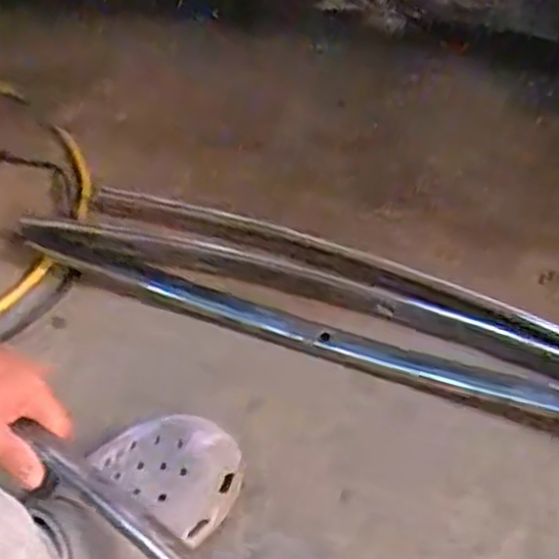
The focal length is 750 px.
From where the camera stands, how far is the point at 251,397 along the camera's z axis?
71.6cm

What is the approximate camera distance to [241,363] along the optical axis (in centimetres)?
73.6

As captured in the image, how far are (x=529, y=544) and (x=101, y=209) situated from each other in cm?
60.3

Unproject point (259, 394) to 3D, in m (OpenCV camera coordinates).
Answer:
(-0.018, 0.110, 0.715)

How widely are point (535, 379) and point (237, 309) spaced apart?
30.3 centimetres

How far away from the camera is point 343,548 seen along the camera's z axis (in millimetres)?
600

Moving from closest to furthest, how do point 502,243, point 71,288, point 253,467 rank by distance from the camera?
point 253,467
point 502,243
point 71,288

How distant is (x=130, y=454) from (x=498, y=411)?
1.033ft

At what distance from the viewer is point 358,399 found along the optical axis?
26.86 inches

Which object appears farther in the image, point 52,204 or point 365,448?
point 52,204

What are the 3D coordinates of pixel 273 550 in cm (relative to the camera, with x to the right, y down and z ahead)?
(-0.6, 22.6, 60.5)

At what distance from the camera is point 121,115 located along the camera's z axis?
974mm

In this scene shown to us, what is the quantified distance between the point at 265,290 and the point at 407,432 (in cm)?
21.3

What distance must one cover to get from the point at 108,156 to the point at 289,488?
0.536m

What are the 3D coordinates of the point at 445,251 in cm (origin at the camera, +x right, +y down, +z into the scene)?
(17.9, -3.0, 79.7)

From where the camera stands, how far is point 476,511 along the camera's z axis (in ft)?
1.939

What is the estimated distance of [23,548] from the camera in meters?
0.468

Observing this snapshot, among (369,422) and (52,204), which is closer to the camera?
(369,422)

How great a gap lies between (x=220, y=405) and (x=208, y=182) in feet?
1.099

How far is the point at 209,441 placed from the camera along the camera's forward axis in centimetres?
60.8

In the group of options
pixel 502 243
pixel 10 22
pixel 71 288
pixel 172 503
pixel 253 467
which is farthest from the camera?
pixel 10 22

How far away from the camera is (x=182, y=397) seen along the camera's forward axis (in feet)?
2.425
